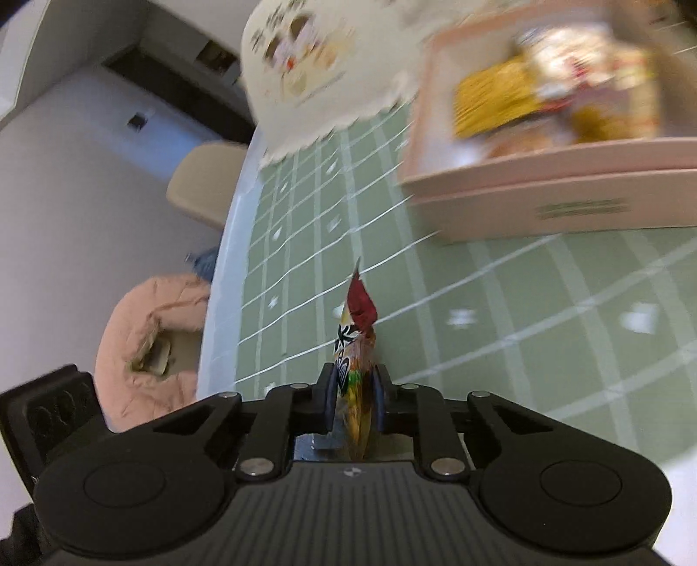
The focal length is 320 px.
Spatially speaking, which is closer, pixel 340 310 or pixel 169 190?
pixel 340 310

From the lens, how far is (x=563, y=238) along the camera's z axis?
0.161 m

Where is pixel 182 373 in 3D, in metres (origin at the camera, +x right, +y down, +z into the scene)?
(-0.411, 0.191, 0.689)

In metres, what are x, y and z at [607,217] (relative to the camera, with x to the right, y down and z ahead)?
(0.139, -0.042, 0.133)

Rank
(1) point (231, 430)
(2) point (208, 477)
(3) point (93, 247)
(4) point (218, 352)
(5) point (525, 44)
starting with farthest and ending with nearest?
(3) point (93, 247) > (4) point (218, 352) > (5) point (525, 44) > (1) point (231, 430) > (2) point (208, 477)

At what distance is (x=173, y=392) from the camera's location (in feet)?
2.161

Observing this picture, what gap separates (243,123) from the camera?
11.288ft

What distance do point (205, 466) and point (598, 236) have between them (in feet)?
0.673

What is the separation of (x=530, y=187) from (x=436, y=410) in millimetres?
123

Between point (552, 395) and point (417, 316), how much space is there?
0.104 metres

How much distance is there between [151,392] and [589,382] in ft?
2.629

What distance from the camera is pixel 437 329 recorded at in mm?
201

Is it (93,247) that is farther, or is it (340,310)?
(93,247)

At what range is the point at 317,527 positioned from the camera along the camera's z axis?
41mm

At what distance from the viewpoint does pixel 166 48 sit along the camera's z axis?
2.586 meters

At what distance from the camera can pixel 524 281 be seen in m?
0.171

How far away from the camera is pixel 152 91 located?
2.416m
